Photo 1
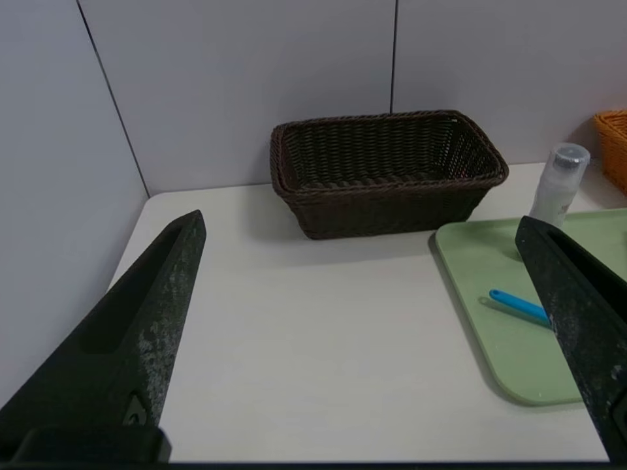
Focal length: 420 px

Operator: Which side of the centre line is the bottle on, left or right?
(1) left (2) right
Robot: (2) right
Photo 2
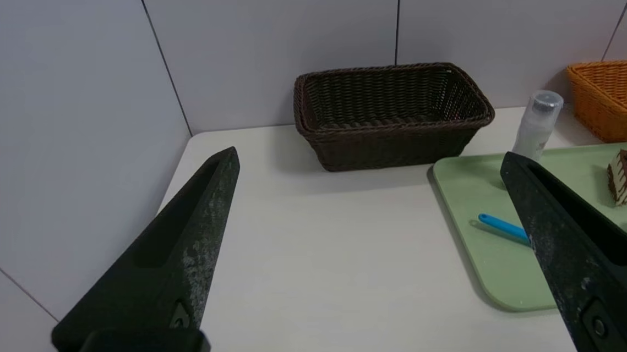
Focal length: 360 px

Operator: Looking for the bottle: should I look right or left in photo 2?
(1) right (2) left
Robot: (1) right
